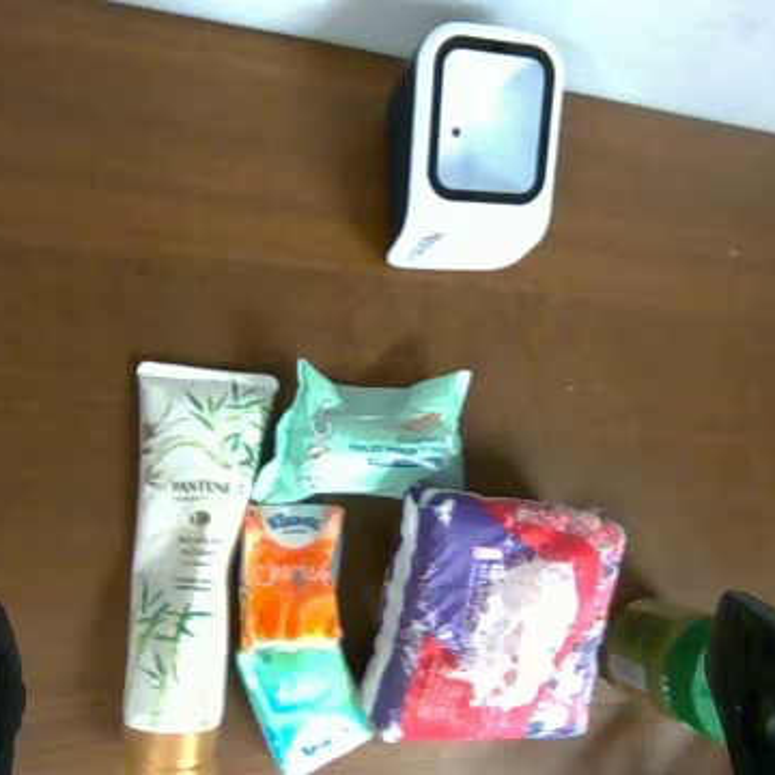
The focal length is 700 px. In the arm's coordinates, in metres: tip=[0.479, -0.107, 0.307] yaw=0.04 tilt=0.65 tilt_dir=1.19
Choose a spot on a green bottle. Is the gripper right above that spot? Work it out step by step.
Green bottle: pixel (659, 631)
Where the gripper would land: (203, 521)
Gap right in the image ≈ 0.267 m
Gap up in the image ≈ -0.068 m
Image right, in the arm's axes = (cos(yaw), sin(yaw)) = (cos(0.04), sin(0.04)) = (0.999, 0.040)
Image up, in the arm's axes = (-sin(yaw), cos(yaw)) = (-0.040, 0.999)
Move = gap right · image right + gap up · image up = 0.267 · (0.999, 0.040) + (-0.068) · (-0.040, 0.999) = (0.269, -0.057) m
New position = tip + move = (0.479, -0.107) + (0.269, -0.057) = (0.748, -0.164) m
Length of the move = √(0.269² + (-0.057)²) = 0.275 m
Lined up (within 0.02 m)? 0.275 ≥ 0.02, so no
